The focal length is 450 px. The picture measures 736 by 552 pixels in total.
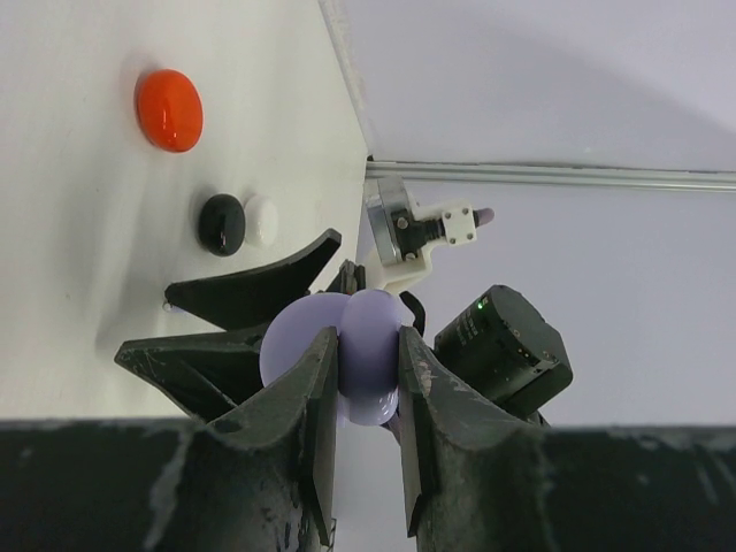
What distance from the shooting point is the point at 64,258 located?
22.0cm

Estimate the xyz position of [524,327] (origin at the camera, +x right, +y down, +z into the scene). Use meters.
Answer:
(0.084, 0.029, 0.251)

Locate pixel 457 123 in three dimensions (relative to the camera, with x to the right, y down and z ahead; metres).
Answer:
(0.151, -0.279, 0.825)

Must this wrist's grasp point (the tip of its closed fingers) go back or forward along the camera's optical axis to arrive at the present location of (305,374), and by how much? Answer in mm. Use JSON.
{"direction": "back", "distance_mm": 49}

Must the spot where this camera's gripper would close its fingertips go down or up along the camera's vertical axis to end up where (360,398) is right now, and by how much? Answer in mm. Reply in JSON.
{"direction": "down", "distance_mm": 19}

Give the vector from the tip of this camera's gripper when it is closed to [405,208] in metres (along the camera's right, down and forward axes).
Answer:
(0.018, -0.054, 0.085)

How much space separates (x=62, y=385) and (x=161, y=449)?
0.792 ft

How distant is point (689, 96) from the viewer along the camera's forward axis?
68.4cm

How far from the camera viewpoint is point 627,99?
70.5 centimetres

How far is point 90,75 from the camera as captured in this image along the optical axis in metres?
0.227

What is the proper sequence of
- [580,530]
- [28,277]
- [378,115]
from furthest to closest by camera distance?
[378,115]
[28,277]
[580,530]

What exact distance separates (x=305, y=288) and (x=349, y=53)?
0.496 meters

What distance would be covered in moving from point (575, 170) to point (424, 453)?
0.960 metres

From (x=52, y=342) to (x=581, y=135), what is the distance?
2.809ft

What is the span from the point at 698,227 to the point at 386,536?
0.863 meters

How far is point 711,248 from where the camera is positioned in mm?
868

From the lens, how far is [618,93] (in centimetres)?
69.5

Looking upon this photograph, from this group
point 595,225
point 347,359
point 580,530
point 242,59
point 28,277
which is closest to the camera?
point 580,530

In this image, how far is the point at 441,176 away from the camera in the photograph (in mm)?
968

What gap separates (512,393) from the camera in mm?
262

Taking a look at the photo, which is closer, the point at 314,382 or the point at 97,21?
the point at 314,382

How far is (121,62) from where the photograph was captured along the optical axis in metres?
0.248

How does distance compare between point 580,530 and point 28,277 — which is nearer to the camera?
point 580,530

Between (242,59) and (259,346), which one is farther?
(242,59)

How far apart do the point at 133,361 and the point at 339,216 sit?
21.35 inches

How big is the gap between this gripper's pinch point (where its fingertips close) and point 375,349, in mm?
11

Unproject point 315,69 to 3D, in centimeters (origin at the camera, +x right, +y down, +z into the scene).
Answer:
(-7.7, -26.6, 57.7)
